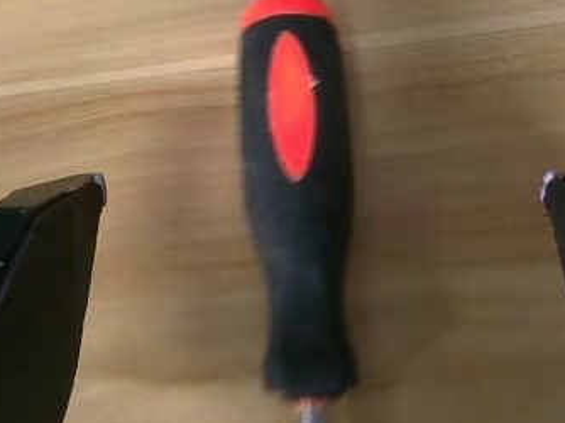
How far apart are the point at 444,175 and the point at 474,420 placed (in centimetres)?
5.1

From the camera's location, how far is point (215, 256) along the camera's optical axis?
0.15m

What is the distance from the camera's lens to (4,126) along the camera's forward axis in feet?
0.55

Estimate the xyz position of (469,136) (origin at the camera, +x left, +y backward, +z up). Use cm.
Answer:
(-4.3, -15.3, 1.7)

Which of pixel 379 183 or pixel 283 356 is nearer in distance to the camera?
pixel 283 356

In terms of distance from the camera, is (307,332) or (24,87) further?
(24,87)

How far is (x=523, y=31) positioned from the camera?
158mm

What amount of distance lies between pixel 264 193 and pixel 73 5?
83 millimetres

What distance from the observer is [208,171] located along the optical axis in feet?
0.51

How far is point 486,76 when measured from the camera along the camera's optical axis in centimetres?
15.6

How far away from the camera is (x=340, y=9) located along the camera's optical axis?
0.545 feet

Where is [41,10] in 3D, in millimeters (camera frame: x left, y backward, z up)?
(66, -176, 55)

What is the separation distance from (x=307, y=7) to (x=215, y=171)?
43 millimetres

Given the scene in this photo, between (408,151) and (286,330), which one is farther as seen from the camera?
(408,151)

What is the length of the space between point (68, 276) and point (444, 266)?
84 mm

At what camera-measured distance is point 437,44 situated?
0.526 feet

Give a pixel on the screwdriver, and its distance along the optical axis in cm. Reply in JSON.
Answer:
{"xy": [293, 214], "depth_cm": 13.5}

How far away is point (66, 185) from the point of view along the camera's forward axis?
0.10 meters
